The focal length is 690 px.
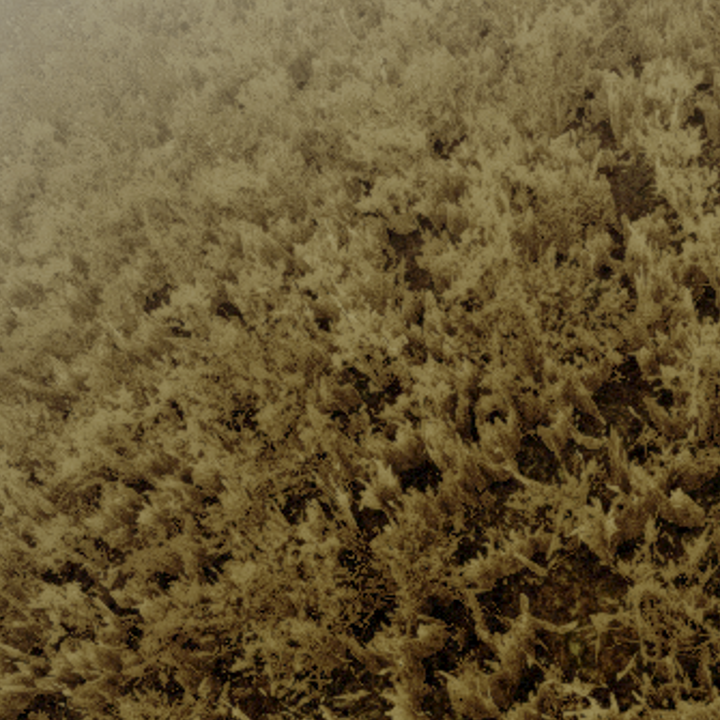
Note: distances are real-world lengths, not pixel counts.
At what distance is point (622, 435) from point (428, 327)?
1.30m

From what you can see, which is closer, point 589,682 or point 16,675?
point 589,682

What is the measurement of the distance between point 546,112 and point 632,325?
7.09ft

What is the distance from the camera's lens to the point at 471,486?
141 inches

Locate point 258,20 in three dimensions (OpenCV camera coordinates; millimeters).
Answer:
(-1096, -3666, 7934)

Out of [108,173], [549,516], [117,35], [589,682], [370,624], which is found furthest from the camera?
[117,35]

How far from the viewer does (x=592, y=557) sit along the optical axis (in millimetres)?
3171

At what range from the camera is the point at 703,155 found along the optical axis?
4507mm

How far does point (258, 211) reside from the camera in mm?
5881

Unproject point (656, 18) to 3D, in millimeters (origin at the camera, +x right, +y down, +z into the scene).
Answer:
(2197, -2489, 5296)

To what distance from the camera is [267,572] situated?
3.17 m

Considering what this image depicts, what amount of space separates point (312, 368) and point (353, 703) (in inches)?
82.4

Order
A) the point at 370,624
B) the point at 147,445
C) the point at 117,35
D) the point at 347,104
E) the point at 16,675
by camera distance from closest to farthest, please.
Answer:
the point at 370,624 → the point at 16,675 → the point at 147,445 → the point at 347,104 → the point at 117,35

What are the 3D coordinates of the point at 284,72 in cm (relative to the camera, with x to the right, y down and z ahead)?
(-74, -284, 720)

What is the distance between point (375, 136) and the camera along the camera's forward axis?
5.25 meters

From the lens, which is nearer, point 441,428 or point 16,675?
point 441,428

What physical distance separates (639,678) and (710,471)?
37.6 inches

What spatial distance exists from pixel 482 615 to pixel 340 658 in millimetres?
684

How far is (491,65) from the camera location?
5757mm

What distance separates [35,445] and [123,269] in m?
2.01

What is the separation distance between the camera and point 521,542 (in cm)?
315

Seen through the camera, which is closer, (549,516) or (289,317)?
(549,516)

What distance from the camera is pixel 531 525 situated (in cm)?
340
